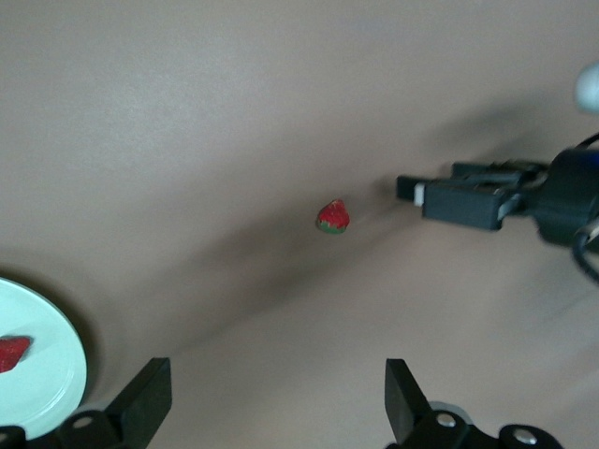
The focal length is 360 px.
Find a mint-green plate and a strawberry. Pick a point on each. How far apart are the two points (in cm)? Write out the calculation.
Mint-green plate: pixel (42, 388), depth: about 35.7 cm
Strawberry: pixel (333, 217), depth: about 37.0 cm
Offset across the image: about 33.6 cm
Depth offset = 37.0 - 35.7 = 1.3 cm
Distance = sqrt(offset across the image^2 + depth offset^2) = sqrt(33.6^2 + 1.3^2) = 33.6 cm
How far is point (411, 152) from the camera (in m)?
0.396
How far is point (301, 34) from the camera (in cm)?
34.3
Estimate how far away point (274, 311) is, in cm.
40.4
